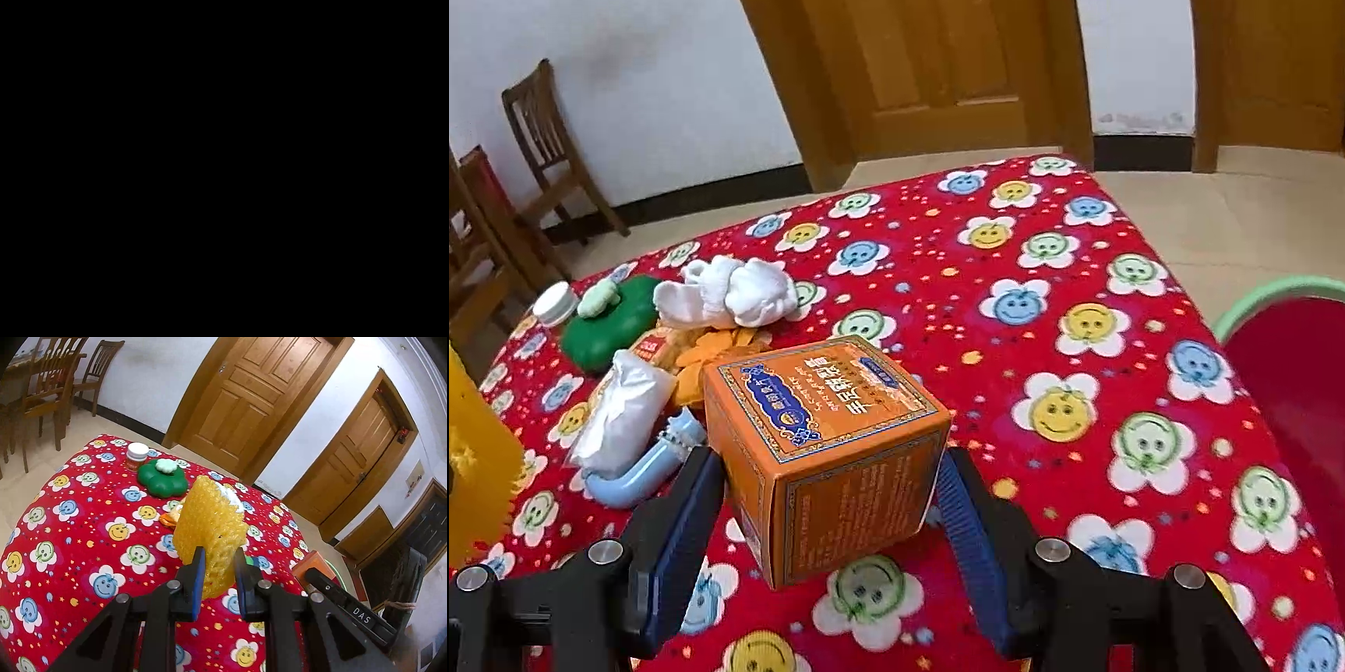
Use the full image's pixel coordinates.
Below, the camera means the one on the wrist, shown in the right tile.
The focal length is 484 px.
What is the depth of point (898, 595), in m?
0.16
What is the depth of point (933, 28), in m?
1.33
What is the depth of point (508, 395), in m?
0.35
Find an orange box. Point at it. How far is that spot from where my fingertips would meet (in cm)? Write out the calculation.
Where the fingertips would meet: at (838, 465), depth ≈ 12.9 cm
Orange box: at (827, 448), depth ≈ 9.8 cm
Ahead = object depth - fingertip depth = 9.8 - 12.9 = -3.1 cm
Right of the fingertips ≈ -0.3 cm
Down from the fingertips ≈ -1.3 cm
Distance = √(ahead² + right² + down²) = √((-3.1)² + (-0.3)² + (-1.3)²) = 3.4 cm
